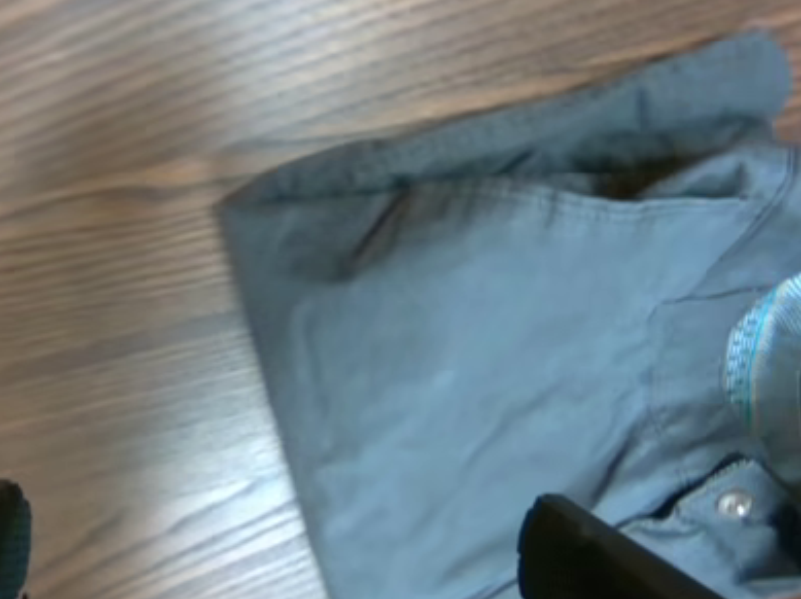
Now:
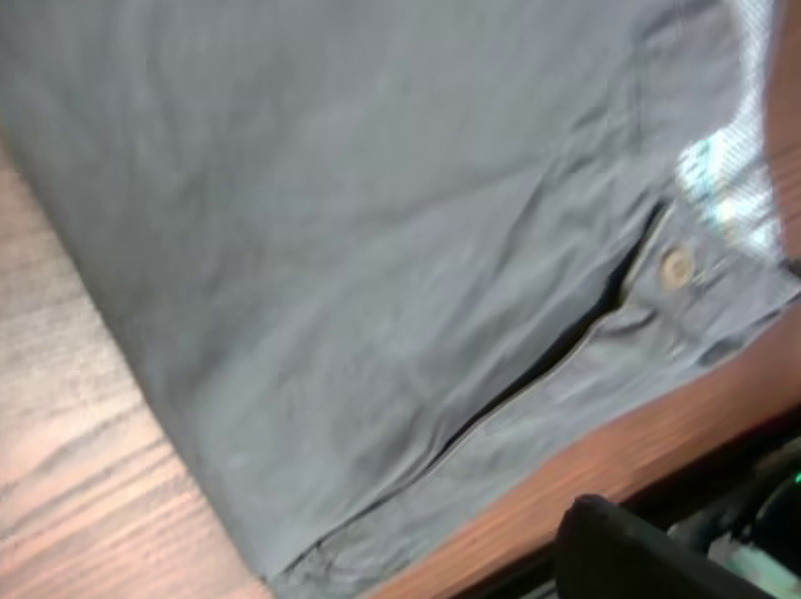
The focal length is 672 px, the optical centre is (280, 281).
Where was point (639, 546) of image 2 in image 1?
on the gripper
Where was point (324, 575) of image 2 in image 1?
out of view
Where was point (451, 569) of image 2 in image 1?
out of view
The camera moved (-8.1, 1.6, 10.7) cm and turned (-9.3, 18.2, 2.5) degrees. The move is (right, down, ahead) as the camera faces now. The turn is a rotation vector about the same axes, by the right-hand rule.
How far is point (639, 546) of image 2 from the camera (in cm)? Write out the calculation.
Match in image 1: it moves with the camera, so can't triangulate
Estimated depth ≈ 7.6 cm
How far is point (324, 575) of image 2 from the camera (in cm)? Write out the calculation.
Match in image 1: out of view, so can't triangulate
Estimated depth ≈ 30.4 cm
